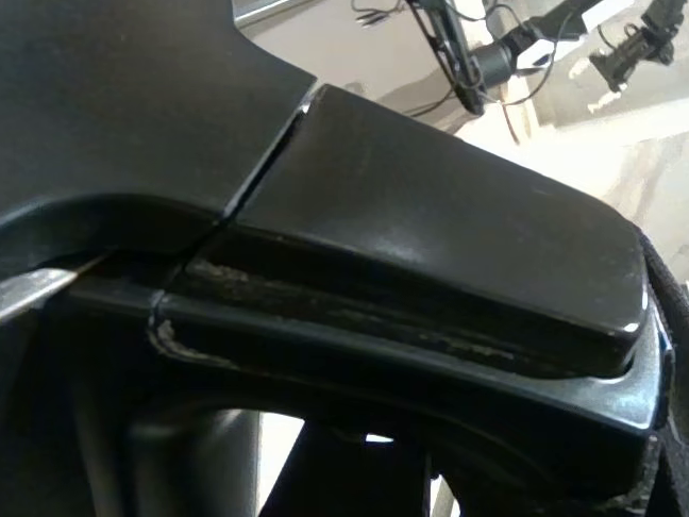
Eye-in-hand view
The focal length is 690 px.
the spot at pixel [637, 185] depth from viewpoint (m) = 1.36
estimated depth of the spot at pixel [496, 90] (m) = 1.26
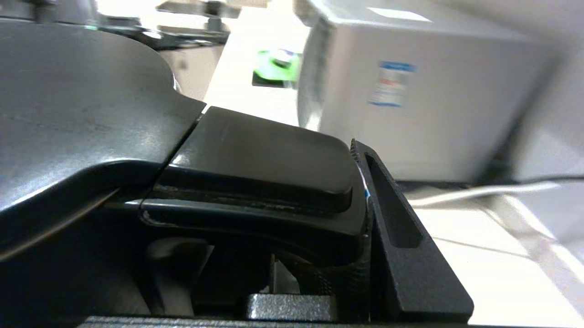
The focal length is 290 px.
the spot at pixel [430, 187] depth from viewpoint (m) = 0.56
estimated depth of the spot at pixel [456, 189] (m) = 0.56
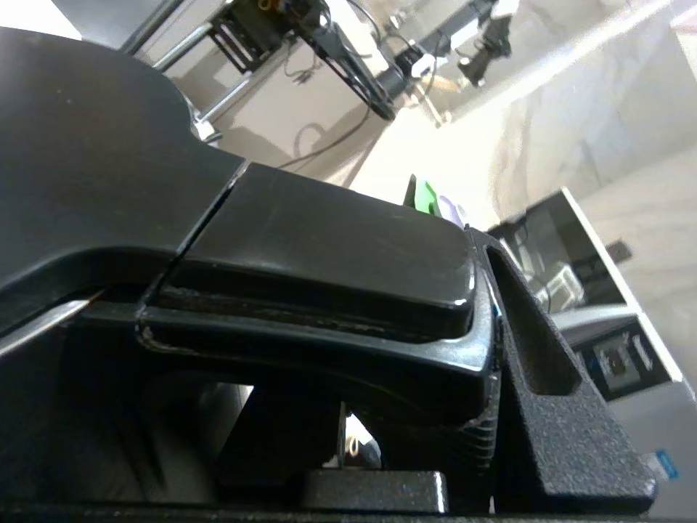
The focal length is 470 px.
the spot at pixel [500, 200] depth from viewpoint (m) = 1.46
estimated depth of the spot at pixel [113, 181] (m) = 0.07
